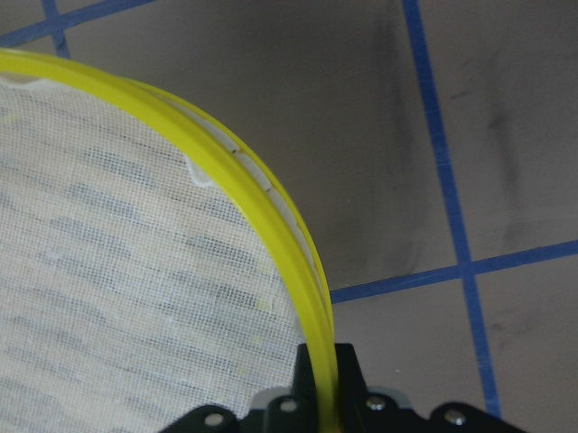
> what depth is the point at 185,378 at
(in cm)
16.4 cm
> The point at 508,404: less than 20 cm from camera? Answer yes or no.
no
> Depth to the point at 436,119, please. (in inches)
11.3 in
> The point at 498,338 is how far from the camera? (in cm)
30.6 cm
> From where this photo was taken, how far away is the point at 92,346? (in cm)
16.8 cm
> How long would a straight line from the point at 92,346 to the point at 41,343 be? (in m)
0.021 m
